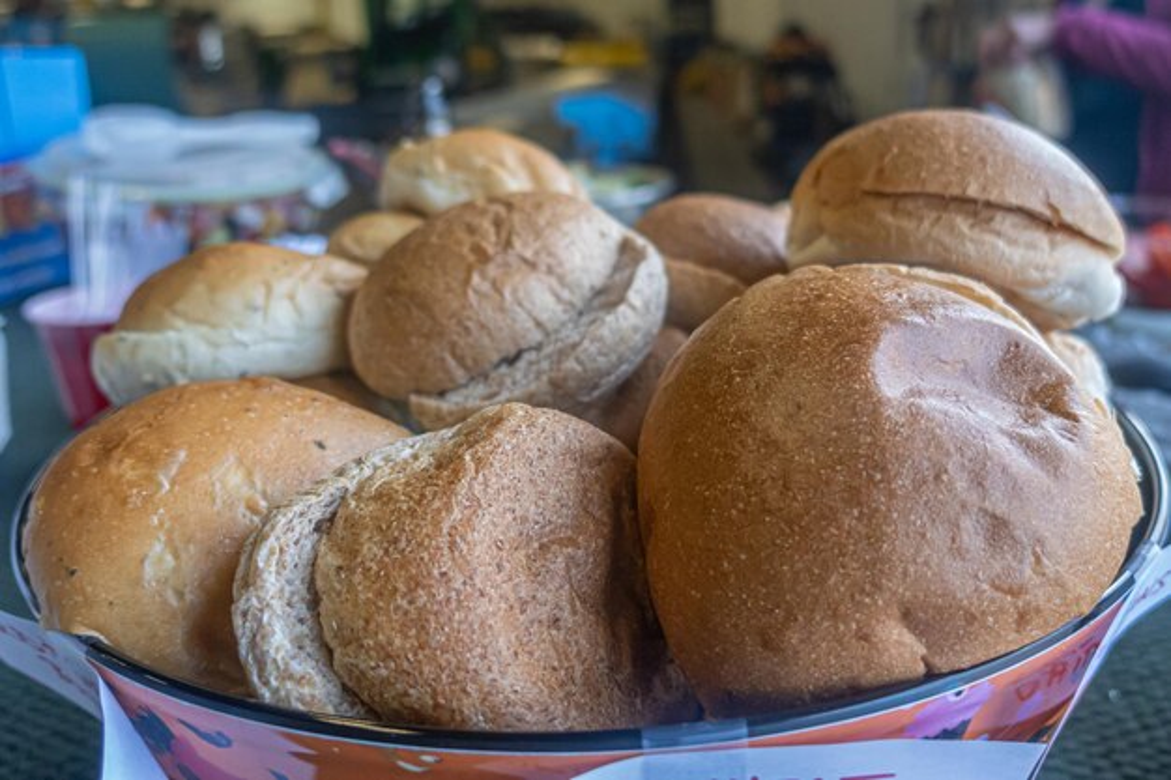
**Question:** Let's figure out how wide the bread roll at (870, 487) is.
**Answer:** I'd put it at 10.2 cm.

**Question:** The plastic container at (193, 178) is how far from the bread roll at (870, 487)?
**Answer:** approx 61.7 cm

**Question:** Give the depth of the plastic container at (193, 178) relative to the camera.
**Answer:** The plastic container at (193, 178) sits about 84.1 cm away.

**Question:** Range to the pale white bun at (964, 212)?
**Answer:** 42.3 cm.

